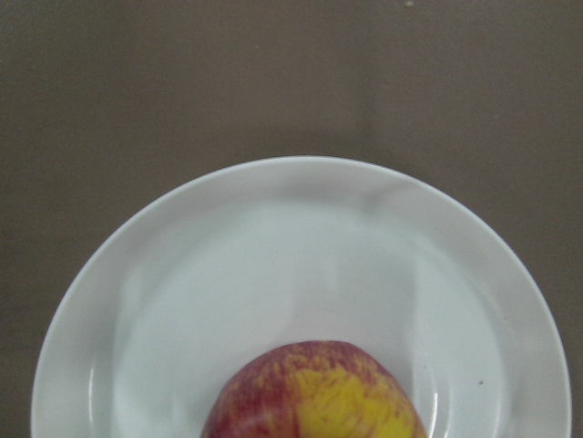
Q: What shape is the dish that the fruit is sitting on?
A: It is round, with a raised curved rim.
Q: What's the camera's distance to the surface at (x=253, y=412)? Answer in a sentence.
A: From the viewpoint of this photo, the surface at (x=253, y=412) is 12.5 cm away.
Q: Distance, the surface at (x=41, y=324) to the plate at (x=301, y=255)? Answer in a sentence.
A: The estimated distance from the plate at (x=301, y=255) to the surface at (x=41, y=324) is 10.0 cm.
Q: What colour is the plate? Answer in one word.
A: White
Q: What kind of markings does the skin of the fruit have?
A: It has mottled streaks and patches of red and yellow.
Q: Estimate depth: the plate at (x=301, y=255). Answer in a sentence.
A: The plate at (x=301, y=255) appears at a camera distance of 15.5 cm.
